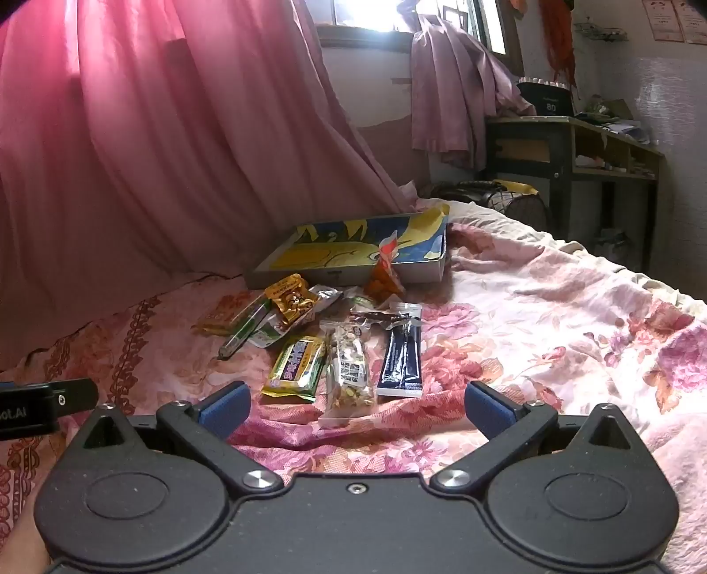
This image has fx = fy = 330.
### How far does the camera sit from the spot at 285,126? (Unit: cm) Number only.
64.9

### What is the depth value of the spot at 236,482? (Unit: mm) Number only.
55

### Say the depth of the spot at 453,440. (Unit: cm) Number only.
26.1

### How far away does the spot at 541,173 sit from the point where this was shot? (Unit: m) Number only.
0.774

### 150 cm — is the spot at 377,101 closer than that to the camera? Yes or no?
Yes.

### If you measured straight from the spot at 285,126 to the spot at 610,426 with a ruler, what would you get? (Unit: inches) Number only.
29.9

